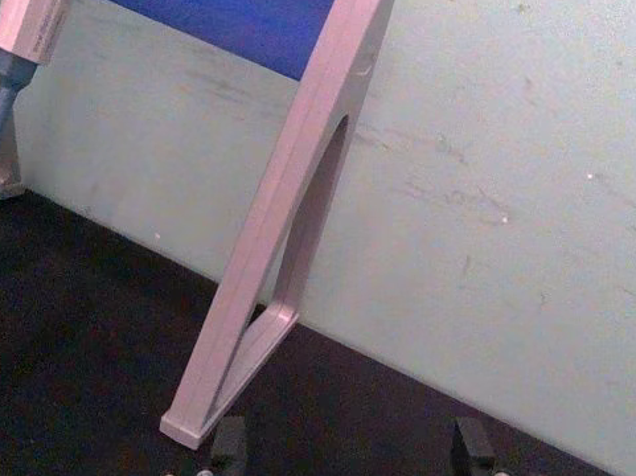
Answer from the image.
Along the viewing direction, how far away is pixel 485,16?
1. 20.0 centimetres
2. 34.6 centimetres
2. 34.6 centimetres

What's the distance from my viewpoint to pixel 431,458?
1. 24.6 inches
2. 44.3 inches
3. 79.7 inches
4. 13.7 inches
4. 13.7 inches

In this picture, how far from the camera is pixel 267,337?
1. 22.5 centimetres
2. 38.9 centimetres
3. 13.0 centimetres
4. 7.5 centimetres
2. 38.9 centimetres

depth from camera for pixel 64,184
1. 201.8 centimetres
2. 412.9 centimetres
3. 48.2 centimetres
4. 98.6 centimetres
3. 48.2 centimetres

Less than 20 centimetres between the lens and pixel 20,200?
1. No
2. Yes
1. No

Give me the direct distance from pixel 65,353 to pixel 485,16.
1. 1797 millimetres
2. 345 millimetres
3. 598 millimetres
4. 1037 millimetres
2. 345 millimetres

